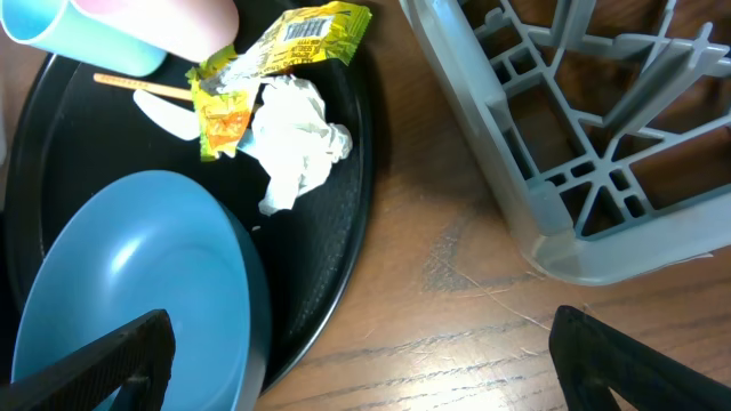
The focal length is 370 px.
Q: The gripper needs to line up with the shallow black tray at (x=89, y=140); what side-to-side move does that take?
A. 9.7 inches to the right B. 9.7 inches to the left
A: B. 9.7 inches to the left
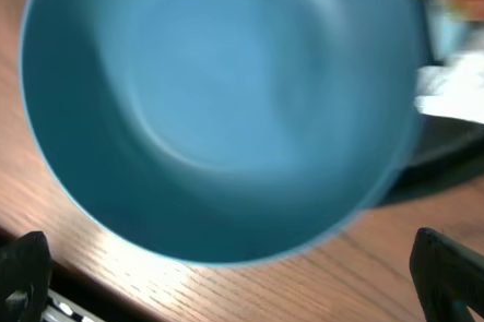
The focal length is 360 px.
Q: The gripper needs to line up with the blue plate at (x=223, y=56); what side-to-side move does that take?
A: 0.2 inches to the left
